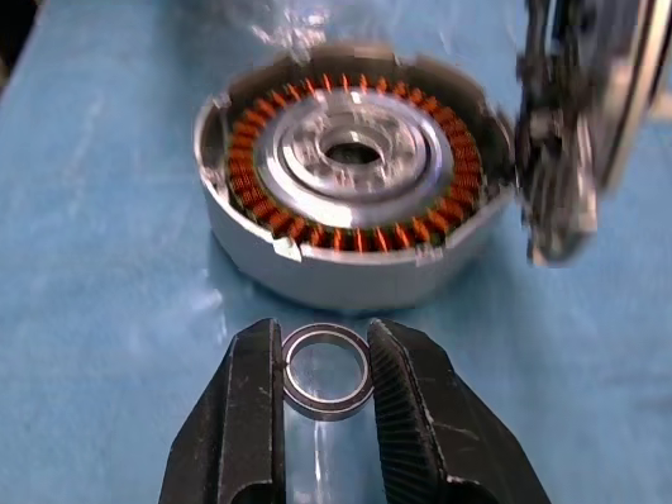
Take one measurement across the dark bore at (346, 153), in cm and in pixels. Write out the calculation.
Real size ≈ 1.5 cm
Edges: (327, 153), (376, 153)
Size in pixels = 376 − 327 = 49 px
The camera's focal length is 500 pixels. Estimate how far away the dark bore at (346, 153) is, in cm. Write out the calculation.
Distance from the camera = focal length × real size ÷ size in pixels = 500 × 1.5 ÷ 49 = 15.3 cm
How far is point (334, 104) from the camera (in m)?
0.157
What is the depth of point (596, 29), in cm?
8.8
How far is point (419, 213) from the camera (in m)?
0.131
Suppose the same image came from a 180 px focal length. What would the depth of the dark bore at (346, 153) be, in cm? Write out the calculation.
Distance from the camera = focal length × real size ÷ size in pixels = 180 × 1.5 ÷ 49 = 5.5 cm
